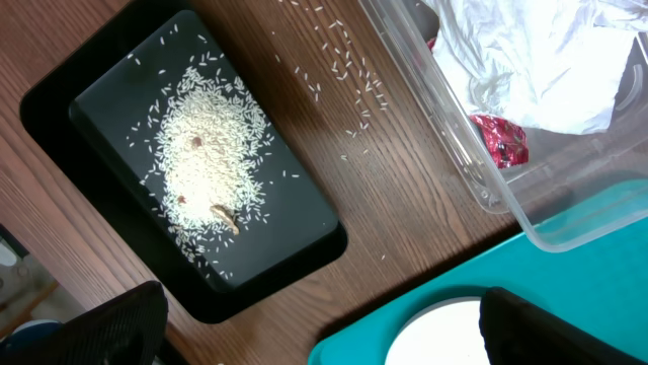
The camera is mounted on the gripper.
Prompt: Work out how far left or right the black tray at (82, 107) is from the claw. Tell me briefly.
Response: Roughly 0.236 m left for the black tray at (82, 107).

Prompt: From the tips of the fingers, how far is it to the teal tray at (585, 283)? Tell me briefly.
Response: 0.378 m.

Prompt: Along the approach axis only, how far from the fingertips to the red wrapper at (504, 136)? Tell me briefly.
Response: Around 0.201 m forward.

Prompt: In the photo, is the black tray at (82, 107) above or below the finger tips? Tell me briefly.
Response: In the photo, the black tray at (82, 107) is above the finger tips.

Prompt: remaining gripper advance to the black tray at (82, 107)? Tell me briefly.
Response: 0.244 m forward.

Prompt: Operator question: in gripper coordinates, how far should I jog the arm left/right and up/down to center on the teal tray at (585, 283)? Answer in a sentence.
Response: To center the teal tray at (585, 283) on the tool axis, the gripper moves 0.275 m right and 0.174 m down.

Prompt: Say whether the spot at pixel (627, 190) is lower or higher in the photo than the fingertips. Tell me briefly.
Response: The spot at pixel (627, 190) is higher in the photo.

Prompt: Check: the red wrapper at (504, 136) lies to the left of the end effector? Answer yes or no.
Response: No.

